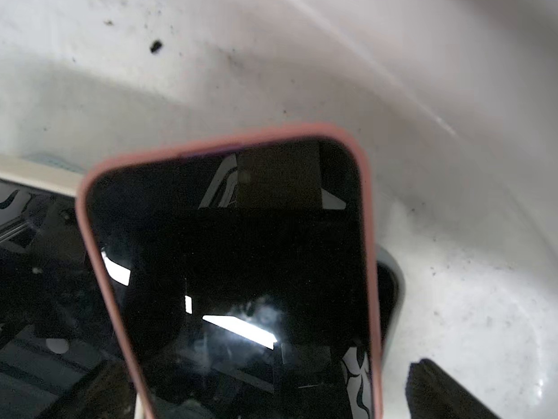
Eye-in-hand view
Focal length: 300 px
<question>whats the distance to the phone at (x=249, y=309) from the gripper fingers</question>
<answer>Close to 21 millimeters.</answer>
